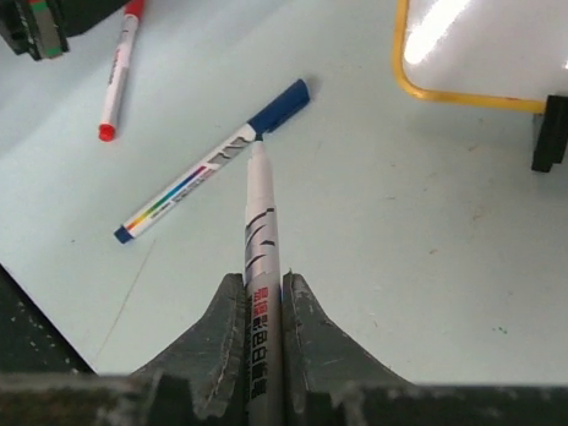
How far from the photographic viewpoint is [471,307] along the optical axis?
24.6cm

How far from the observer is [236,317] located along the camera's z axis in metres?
0.109

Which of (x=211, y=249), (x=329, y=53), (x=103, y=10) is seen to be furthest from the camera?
(x=329, y=53)

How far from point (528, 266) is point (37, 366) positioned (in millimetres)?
254

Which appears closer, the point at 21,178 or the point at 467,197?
the point at 467,197

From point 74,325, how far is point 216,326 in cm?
21.1

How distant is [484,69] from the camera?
0.260m

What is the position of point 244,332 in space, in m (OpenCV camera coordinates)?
(-0.009, 0.026, 0.113)

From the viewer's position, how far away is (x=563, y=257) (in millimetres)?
247

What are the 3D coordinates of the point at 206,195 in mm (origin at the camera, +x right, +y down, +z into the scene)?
(-45, -10, 302)

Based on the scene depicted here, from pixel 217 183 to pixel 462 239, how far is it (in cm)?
13.7

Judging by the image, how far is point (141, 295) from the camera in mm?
282

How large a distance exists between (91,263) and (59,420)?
283 millimetres

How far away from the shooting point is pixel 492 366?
9.17 inches

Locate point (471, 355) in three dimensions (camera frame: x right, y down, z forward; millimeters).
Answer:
(84, 64, 237)

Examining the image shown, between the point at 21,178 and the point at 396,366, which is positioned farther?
the point at 21,178

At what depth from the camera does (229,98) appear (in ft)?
1.079

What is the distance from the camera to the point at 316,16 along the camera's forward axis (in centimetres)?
34.3

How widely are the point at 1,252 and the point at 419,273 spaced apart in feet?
0.803

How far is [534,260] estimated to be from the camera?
0.249 meters

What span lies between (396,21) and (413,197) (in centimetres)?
8.9

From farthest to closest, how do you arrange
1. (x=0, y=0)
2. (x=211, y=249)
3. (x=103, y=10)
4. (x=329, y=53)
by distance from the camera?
(x=329, y=53) → (x=211, y=249) → (x=103, y=10) → (x=0, y=0)

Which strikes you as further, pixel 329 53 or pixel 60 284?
pixel 329 53
